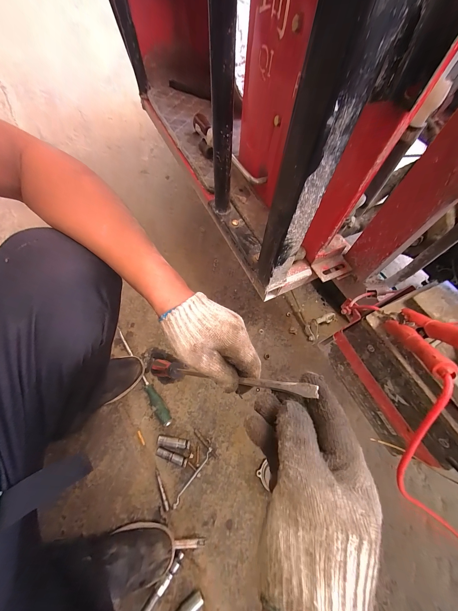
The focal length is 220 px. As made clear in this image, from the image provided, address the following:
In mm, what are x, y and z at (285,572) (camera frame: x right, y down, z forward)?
(33, 158, 129)

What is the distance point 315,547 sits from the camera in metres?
0.130

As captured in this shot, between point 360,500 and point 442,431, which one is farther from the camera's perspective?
point 442,431

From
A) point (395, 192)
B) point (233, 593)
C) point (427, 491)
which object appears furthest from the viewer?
point (427, 491)

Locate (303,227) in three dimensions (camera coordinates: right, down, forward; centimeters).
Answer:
(9.3, -9.7, 27.5)

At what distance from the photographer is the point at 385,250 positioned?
34.3cm

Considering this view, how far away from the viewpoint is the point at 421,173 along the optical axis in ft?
0.886

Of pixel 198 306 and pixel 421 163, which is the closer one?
pixel 198 306

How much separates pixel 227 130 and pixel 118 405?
0.626 metres

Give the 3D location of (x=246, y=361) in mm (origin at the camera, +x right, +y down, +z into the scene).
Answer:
(20, 63, 246)

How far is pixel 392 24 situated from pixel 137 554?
73.2 cm

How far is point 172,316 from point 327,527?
7.80 inches

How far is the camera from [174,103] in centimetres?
64.4

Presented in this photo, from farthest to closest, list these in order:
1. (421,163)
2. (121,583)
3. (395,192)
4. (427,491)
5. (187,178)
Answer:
(187,178)
(427,491)
(121,583)
(395,192)
(421,163)

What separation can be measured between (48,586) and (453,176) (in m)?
0.652

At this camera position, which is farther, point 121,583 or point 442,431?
point 121,583

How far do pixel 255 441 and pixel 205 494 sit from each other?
1.444ft

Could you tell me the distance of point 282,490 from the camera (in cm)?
15.3

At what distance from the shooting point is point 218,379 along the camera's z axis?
256 mm

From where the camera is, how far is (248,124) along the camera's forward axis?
48.8 cm

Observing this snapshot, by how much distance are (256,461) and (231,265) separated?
56.8 cm

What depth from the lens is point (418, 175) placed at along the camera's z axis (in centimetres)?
27.4

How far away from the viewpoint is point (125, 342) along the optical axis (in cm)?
64.2
